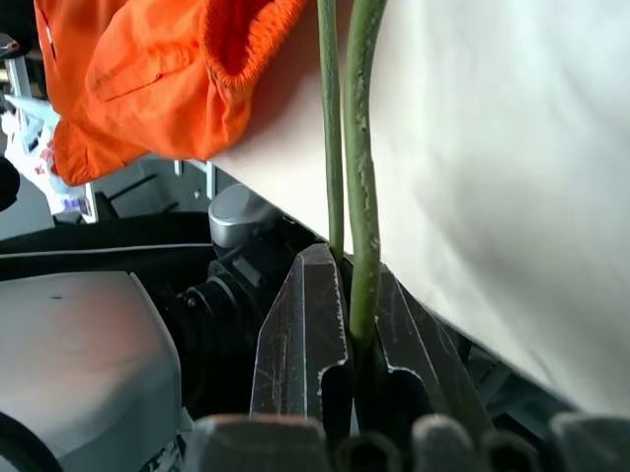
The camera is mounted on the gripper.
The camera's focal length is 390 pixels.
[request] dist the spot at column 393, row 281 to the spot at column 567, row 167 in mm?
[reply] 51 millimeters.
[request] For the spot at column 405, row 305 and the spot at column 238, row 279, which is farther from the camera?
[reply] The spot at column 238, row 279.
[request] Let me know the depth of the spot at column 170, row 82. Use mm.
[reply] 191 millimeters.
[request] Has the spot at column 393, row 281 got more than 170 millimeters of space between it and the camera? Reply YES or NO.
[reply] NO.
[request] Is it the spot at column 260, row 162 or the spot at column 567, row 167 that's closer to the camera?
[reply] The spot at column 567, row 167.
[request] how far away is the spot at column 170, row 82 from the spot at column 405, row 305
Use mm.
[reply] 174 millimeters.
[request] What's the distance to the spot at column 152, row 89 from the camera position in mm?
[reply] 202 millimeters.
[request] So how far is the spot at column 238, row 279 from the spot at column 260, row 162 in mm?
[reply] 200 millimeters.
